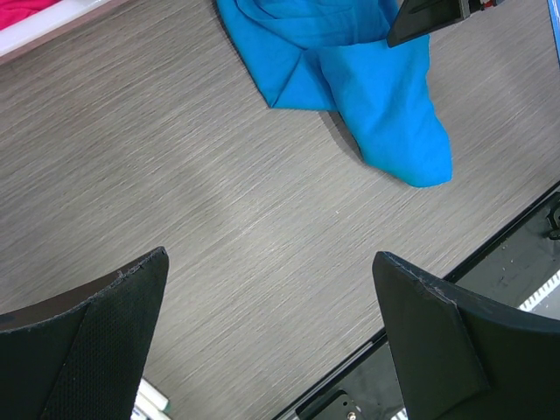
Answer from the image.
Fingertips: closer than 200 millimeters to the cloth at pixel x=313, y=54? (yes/no) Answer: no
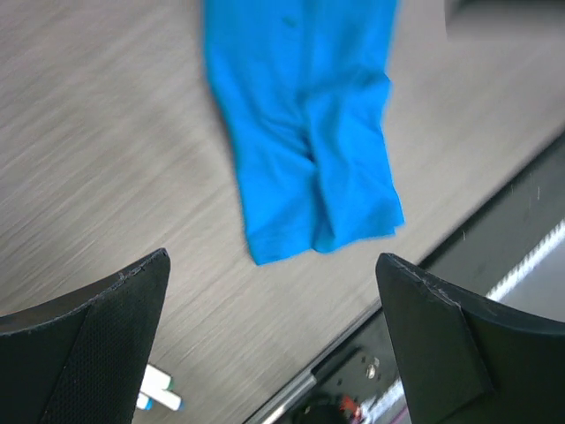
Fingertips: closer than 300 millimeters to the cloth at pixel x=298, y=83? (yes/no) Answer: yes
